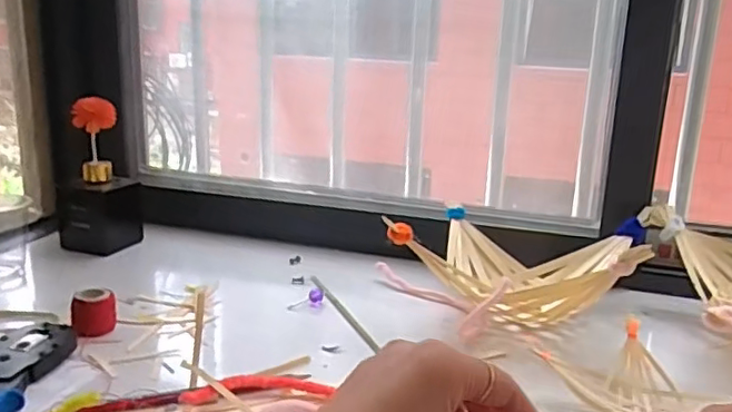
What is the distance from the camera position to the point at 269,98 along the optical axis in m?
0.923

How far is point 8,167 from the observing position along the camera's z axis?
3.622 feet

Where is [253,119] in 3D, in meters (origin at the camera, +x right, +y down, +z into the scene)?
(-0.167, -0.127, 0.953)

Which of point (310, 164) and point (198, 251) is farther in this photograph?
point (310, 164)

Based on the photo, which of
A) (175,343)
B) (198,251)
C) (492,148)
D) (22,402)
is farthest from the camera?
(492,148)

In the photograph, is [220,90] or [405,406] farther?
[220,90]

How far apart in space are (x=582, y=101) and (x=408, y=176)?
24.0cm

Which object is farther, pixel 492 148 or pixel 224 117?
pixel 224 117

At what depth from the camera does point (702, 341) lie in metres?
0.569

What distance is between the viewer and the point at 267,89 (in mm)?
925

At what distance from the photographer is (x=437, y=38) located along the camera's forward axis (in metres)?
0.827

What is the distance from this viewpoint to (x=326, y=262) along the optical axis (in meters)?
0.743

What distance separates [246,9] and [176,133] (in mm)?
209

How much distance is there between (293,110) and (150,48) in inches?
8.81

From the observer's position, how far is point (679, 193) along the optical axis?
0.772m

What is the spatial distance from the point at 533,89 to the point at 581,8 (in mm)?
108

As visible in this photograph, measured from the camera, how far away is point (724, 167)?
4.428ft

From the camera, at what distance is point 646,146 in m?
0.646

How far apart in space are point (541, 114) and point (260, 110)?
0.395 m

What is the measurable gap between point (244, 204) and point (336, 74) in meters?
0.224

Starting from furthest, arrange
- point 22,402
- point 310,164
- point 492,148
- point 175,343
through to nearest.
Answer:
point 310,164 > point 492,148 > point 175,343 > point 22,402

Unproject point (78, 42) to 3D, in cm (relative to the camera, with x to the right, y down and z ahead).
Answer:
(-36.2, -20.5, 81.3)

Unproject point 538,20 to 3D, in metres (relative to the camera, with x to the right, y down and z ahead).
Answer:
(0.209, -0.224, 0.781)
